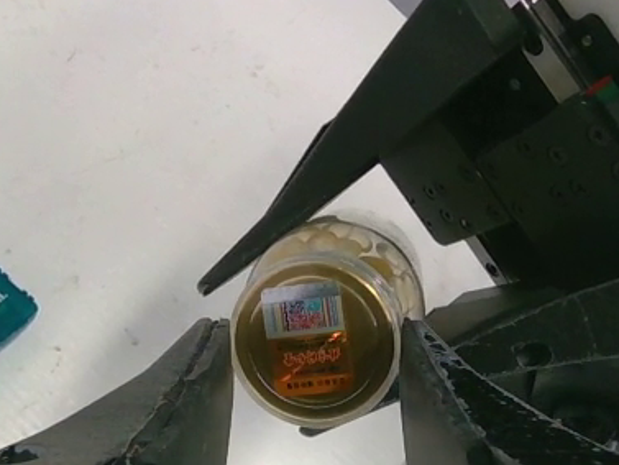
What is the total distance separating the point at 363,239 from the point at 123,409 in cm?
9.7

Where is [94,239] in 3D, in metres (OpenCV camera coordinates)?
(-0.130, 0.004, 0.390)

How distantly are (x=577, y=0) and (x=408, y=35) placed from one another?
3.9cm

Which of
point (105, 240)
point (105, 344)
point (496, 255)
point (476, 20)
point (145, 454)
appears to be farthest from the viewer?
point (105, 240)

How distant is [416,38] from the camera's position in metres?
0.15

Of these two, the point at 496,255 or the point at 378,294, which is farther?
the point at 496,255

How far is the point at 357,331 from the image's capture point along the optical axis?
5.59 inches

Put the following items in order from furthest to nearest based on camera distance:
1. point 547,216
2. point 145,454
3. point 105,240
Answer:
point 105,240
point 547,216
point 145,454

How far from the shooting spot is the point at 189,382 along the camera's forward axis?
10.0cm

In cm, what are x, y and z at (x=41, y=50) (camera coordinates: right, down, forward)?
(-17.4, -11.9, 42.3)

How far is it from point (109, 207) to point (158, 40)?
0.459ft

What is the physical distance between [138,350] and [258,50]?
0.835ft

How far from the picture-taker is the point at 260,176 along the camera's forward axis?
1.510 ft

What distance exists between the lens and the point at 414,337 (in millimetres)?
127

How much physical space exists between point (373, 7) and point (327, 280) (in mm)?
495

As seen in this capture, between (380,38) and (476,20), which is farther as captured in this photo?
(380,38)

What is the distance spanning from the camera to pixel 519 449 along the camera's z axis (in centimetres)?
7.4

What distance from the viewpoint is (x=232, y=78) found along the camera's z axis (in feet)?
1.59

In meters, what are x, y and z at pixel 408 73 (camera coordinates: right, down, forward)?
(0.024, -0.038, 0.156)

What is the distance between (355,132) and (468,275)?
1.205 feet

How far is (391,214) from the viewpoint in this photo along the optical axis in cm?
50.1

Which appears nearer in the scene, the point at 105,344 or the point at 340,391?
the point at 340,391

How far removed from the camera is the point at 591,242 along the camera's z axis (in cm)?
16.5
